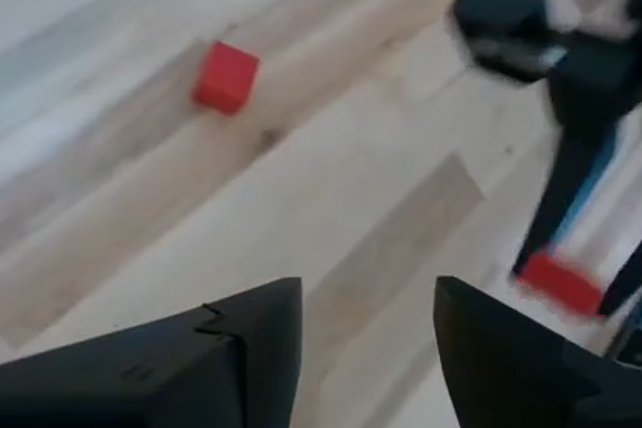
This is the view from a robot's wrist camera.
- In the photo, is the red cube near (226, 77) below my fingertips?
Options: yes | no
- no
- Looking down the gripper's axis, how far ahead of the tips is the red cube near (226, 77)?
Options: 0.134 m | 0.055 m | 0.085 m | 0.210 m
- 0.210 m
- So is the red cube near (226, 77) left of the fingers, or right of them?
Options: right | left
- left
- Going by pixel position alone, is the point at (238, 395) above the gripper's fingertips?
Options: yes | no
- no
